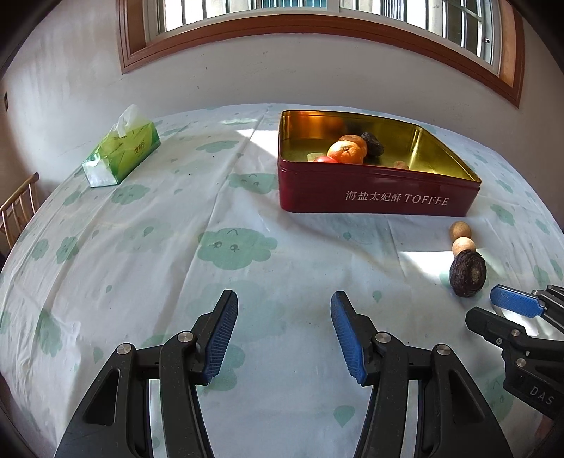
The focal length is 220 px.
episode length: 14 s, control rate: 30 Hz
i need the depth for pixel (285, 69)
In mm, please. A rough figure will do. Its depth is about 501 mm.
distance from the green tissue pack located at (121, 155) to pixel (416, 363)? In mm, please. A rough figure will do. roughly 398 mm
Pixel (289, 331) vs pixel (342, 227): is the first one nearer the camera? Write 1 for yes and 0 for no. 1
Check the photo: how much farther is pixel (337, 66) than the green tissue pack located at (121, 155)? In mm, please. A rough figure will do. That's about 224 mm.
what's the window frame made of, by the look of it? wood, it seems
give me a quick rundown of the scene A table with a pale, green-patterned cover sits below a curved wood-framed window. On it are a green tissue pack, an open dark red box with a gold interior holding a few round items, and some brown round items on the right. Black gripper fingers reach in from the bottom and right edges.
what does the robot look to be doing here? probably sorting round items into a box
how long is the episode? 14 s
